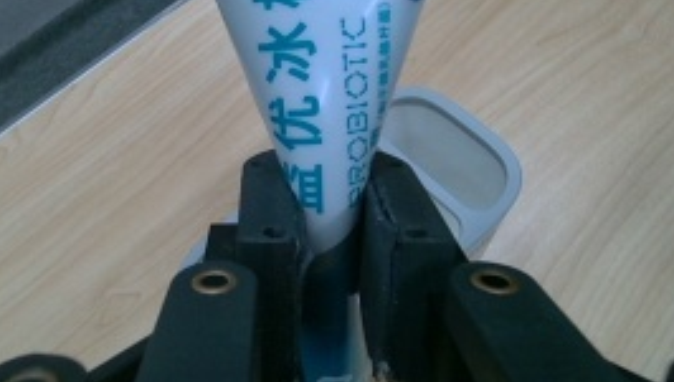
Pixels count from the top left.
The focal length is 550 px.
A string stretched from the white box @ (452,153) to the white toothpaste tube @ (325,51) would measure 20 cm.
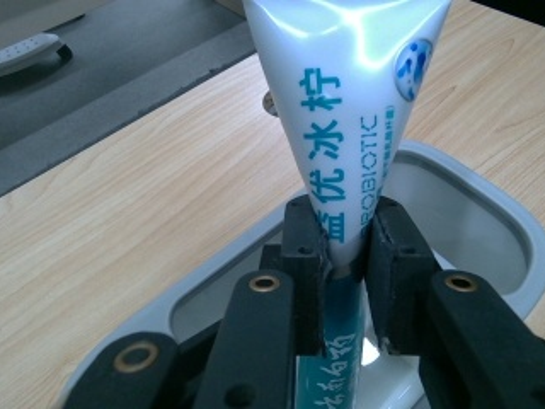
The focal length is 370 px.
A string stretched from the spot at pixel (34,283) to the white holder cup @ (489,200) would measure 28 cm.
